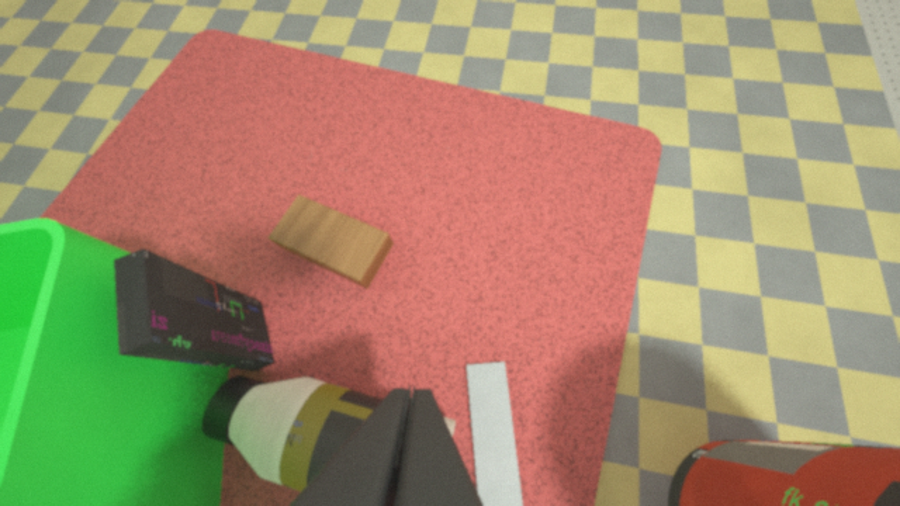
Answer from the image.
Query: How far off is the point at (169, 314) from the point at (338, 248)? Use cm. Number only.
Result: 9
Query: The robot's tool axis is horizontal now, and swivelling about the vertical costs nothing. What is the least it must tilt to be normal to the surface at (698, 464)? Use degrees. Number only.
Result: 5
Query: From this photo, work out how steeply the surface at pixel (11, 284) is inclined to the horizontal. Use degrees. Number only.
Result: 90
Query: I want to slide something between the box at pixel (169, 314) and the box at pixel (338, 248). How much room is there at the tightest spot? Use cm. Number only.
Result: 3
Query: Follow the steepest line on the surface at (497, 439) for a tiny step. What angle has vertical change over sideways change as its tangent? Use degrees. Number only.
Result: 0
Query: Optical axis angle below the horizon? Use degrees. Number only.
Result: 68
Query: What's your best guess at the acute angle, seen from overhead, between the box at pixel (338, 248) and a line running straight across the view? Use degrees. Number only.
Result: 26
